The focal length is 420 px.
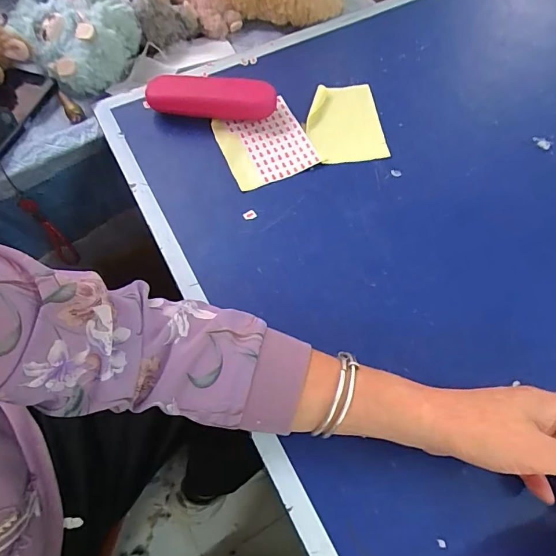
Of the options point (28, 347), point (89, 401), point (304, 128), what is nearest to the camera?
point (28, 347)

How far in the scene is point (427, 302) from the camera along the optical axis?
0.414 metres

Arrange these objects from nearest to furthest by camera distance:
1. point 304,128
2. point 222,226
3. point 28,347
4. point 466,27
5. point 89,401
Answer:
point 28,347 < point 89,401 < point 222,226 < point 304,128 < point 466,27

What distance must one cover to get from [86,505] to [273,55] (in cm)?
59.1

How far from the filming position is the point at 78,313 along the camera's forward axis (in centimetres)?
27.6

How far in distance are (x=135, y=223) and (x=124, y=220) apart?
0.016 meters

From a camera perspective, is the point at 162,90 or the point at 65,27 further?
the point at 65,27

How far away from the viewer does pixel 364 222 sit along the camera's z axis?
0.453 m

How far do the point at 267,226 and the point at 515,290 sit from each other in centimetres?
25.5

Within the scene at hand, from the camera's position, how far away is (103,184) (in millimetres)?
588

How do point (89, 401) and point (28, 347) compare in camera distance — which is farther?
point (89, 401)

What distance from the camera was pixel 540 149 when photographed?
49.5cm

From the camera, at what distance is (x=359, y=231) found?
0.446m

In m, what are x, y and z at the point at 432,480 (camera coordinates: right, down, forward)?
(0.127, 0.166, 0.345)

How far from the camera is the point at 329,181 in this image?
18.72 inches

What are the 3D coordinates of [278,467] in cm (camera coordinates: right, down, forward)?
(0.0, 15.5, 34.6)

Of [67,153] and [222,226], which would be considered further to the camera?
[67,153]

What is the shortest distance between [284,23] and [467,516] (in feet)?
2.060

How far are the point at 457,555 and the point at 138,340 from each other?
0.943ft

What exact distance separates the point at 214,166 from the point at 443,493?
39.0 cm

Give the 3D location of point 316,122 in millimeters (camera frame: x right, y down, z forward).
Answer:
(47, -189, 513)

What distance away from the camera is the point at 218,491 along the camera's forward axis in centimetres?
71.1

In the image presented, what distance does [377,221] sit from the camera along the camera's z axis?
0.454m
